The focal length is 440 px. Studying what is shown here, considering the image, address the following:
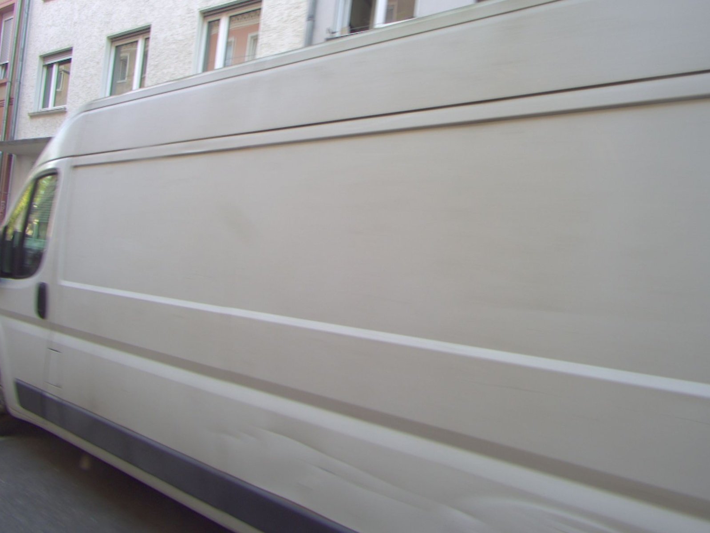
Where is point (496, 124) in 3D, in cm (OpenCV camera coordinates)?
(36, -35, 115)

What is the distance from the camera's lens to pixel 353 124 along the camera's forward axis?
1655 mm

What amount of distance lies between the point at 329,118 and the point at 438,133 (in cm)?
45

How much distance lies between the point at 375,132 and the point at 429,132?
6.6 inches

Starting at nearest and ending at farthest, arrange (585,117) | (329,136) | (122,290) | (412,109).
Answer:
(585,117) < (412,109) < (329,136) < (122,290)

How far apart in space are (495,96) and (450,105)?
13cm

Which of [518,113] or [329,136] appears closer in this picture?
[518,113]

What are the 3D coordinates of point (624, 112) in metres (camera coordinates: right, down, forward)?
(0.73, -0.40, 1.23)

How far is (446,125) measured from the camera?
3.99ft

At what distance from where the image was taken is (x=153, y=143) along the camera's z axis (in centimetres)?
220

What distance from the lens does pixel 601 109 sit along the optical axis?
104 centimetres

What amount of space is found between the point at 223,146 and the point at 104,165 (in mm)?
938

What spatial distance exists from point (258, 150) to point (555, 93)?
115cm

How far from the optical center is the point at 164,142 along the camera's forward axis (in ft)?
7.10

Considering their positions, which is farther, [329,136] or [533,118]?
[329,136]

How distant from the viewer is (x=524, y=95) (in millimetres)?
1111

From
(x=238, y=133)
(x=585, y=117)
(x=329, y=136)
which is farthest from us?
(x=238, y=133)

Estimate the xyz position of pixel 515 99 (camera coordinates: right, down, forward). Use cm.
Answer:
(40, -41, 114)

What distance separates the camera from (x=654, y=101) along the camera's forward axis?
46.9 inches

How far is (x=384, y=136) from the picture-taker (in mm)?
1316

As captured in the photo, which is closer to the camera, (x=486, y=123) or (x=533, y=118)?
(x=486, y=123)

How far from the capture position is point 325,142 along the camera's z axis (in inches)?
60.4

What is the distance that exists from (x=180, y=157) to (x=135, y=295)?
0.70m
